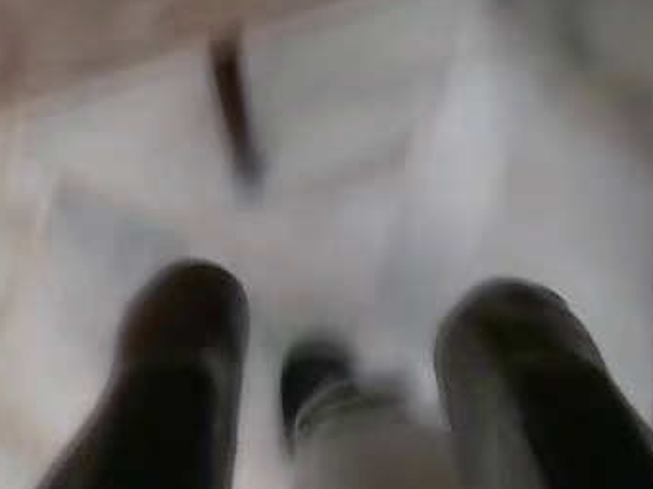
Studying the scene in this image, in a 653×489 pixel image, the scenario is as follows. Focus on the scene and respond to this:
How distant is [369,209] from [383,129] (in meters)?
0.064

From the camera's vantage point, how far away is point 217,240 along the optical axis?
0.620m

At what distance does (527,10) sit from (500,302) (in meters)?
0.568

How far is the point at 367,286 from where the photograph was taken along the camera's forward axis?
2.052 feet

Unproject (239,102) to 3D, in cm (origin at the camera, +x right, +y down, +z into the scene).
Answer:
(-5.7, -8.9, 49.7)

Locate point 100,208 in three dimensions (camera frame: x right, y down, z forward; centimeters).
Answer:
(-18.1, -2.8, 61.6)

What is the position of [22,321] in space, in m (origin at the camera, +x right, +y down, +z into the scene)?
(-0.249, 0.063, 0.620)

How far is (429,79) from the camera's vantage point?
24.33 inches

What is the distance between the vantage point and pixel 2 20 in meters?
0.258

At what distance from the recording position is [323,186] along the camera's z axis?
24.39 inches

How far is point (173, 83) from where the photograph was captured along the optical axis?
0.610 m

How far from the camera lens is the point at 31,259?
2.026 ft

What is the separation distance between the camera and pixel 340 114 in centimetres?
61.7

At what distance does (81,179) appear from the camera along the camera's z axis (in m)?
0.614

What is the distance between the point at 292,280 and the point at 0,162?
0.826ft
